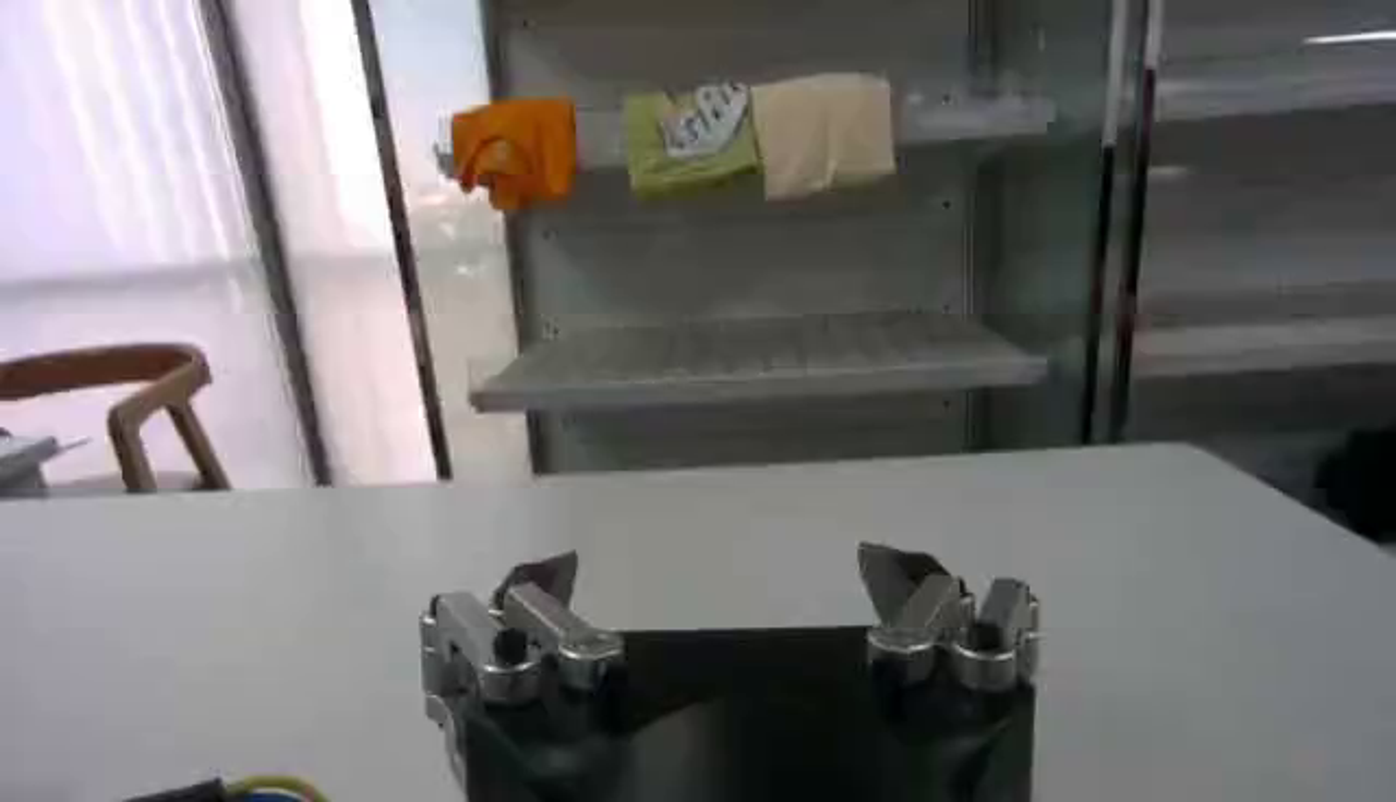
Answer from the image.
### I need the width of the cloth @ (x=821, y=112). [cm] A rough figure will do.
19 cm

